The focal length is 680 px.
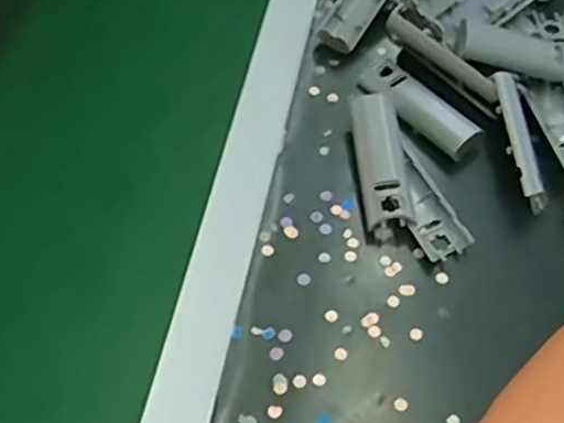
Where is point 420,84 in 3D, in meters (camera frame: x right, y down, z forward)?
(0.107, -0.099, 0.524)

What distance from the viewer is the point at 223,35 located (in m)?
0.602

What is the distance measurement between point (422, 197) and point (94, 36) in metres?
0.375

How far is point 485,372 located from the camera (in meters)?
0.421

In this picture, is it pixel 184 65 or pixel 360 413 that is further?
pixel 184 65

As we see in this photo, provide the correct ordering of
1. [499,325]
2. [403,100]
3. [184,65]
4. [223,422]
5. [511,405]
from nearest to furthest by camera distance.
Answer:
[511,405]
[223,422]
[499,325]
[403,100]
[184,65]

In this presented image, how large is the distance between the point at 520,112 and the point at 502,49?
0.070m

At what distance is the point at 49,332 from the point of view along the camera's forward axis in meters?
0.431

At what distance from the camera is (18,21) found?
0.687 meters

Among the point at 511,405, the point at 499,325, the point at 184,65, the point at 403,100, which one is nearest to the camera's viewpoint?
the point at 511,405

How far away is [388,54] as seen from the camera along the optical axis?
564mm

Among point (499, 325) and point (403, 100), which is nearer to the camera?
point (499, 325)

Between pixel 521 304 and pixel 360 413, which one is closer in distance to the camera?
pixel 360 413

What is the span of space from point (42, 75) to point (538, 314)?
0.518 m

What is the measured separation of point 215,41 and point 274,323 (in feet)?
0.951

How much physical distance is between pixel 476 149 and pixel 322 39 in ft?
0.504

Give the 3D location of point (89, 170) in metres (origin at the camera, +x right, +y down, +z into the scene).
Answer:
(-0.192, -0.041, 0.698)

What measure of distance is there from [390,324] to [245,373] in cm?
9.7

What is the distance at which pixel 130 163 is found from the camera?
0.685m

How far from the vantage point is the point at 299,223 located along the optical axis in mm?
471

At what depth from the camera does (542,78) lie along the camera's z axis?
0.519m

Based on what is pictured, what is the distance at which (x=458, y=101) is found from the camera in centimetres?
51.6

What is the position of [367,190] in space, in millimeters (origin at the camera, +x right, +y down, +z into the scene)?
(59, -15, 468)
